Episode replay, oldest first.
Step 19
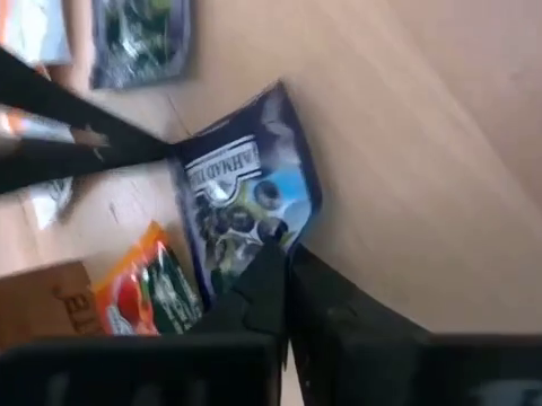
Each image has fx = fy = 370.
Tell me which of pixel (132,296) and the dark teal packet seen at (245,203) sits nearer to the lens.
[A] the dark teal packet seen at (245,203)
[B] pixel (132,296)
[A]
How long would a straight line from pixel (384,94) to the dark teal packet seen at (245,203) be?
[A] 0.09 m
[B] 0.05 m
[B]
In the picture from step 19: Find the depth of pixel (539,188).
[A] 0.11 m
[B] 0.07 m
[B]
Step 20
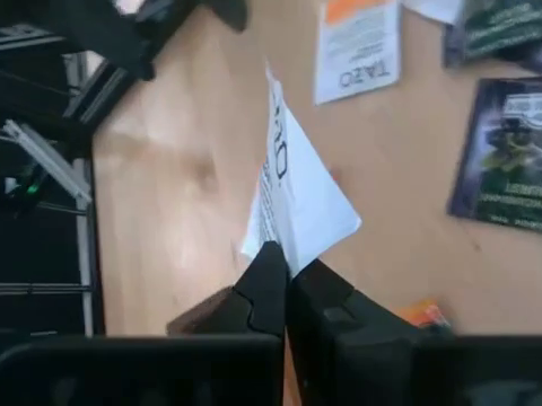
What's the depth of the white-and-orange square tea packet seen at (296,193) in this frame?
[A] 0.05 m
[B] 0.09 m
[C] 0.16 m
[B]
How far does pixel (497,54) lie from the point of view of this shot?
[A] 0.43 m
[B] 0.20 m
[B]
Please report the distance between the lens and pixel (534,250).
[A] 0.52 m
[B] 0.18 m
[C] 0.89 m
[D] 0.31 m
[B]
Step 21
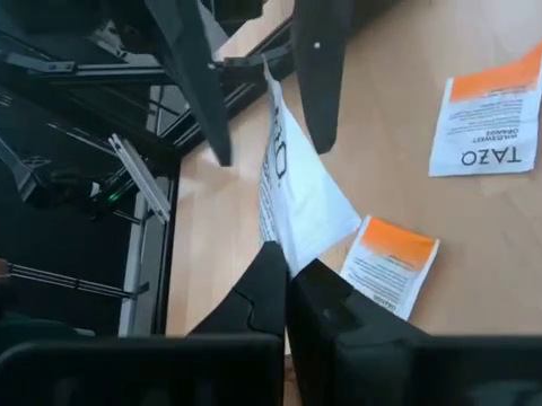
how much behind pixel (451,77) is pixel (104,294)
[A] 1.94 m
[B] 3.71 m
[A]
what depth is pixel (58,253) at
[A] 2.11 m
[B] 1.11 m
[A]
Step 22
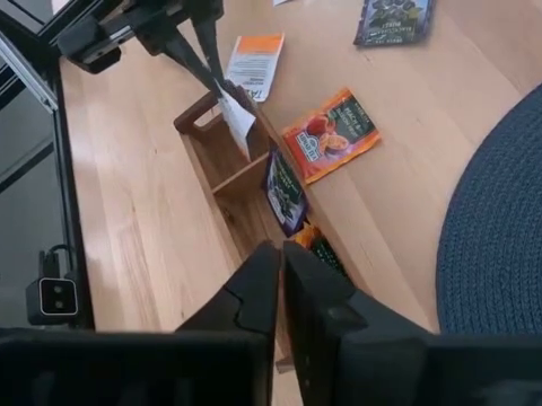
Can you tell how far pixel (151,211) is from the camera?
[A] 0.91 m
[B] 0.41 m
[B]
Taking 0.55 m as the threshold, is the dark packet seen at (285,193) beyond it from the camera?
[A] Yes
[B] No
[B]
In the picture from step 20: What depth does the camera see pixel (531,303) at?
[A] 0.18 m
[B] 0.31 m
[A]
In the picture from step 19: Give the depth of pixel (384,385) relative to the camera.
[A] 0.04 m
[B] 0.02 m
[A]
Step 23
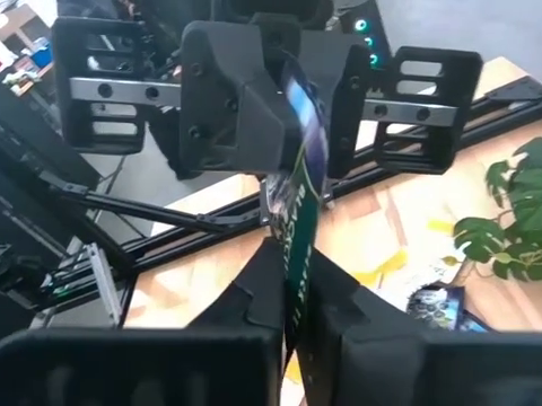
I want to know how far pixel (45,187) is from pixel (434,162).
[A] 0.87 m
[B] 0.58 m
[B]
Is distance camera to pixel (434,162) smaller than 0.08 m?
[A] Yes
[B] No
[B]
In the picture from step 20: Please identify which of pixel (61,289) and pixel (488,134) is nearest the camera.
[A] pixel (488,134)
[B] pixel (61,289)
[A]
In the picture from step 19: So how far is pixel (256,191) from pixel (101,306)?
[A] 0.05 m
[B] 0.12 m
[B]
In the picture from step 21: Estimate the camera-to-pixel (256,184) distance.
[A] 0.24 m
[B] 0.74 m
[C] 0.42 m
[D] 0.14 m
[C]
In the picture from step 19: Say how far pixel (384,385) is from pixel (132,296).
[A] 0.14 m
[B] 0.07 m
[A]
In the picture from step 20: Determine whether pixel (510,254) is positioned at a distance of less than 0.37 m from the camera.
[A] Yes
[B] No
[A]
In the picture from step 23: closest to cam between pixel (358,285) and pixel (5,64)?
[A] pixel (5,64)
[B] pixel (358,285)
[B]
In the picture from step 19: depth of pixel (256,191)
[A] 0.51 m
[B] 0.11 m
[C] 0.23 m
[B]
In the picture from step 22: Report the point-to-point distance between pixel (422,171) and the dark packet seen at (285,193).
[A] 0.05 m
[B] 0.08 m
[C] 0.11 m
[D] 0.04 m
[C]
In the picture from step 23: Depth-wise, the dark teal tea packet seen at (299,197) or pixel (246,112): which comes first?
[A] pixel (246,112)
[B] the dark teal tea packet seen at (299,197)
[B]
